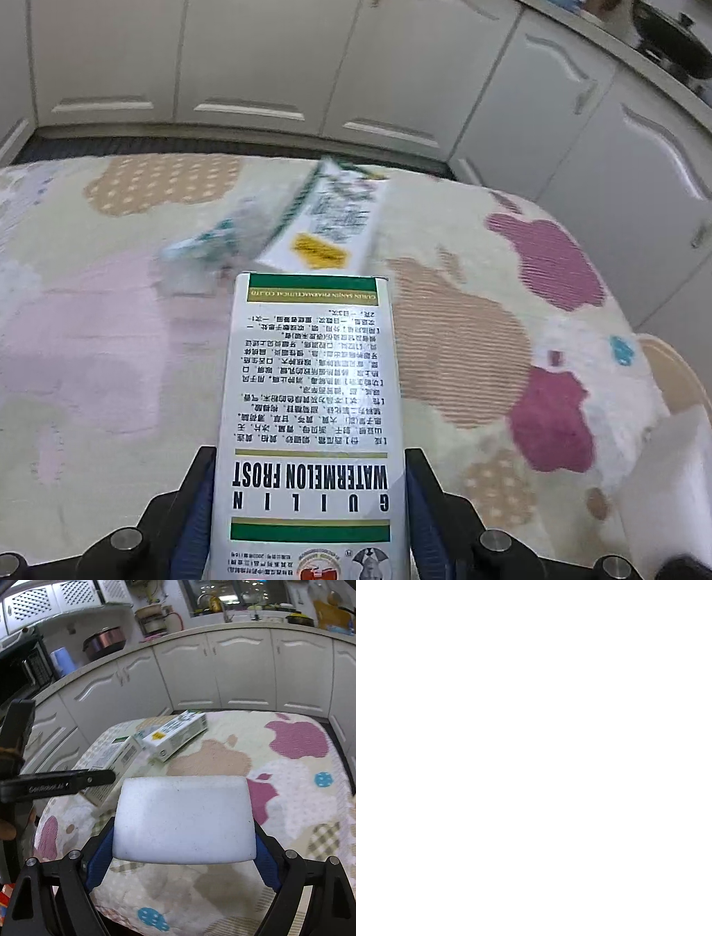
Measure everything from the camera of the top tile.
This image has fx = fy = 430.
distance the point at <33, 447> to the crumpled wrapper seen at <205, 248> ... 0.126 m.
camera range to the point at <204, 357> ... 0.195 m.
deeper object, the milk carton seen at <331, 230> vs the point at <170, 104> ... The point at <170, 104>.
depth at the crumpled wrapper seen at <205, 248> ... 0.203 m.
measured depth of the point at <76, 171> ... 0.252 m.
